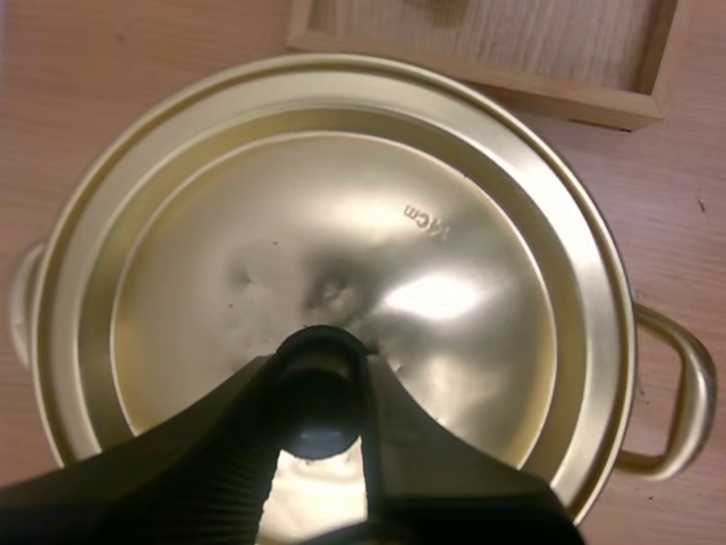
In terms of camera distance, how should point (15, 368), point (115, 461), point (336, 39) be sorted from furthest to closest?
point (15, 368) > point (336, 39) > point (115, 461)

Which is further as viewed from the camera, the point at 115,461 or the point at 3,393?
the point at 3,393

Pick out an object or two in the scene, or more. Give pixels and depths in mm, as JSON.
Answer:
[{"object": "tray", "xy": [488, 67], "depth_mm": 182}]

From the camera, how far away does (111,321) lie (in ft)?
0.457

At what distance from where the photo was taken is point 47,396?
0.134 meters

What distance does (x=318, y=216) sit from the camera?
0.137 metres

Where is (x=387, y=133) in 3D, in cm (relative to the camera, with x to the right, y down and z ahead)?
(0.5, -4.1, 13.2)

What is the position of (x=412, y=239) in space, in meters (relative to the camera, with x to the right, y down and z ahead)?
(0.013, -0.010, 0.138)

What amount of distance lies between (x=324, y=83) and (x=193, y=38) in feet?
0.415

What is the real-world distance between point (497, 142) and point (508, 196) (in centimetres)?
1.7

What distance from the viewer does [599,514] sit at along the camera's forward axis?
22.6 cm

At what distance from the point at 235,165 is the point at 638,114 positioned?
0.529 feet

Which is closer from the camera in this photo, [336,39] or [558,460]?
[558,460]

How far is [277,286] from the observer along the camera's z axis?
139 millimetres

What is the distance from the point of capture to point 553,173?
127mm

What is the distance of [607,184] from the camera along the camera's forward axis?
0.207 metres

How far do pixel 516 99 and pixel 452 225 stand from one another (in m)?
0.089

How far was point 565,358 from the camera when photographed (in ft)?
0.455
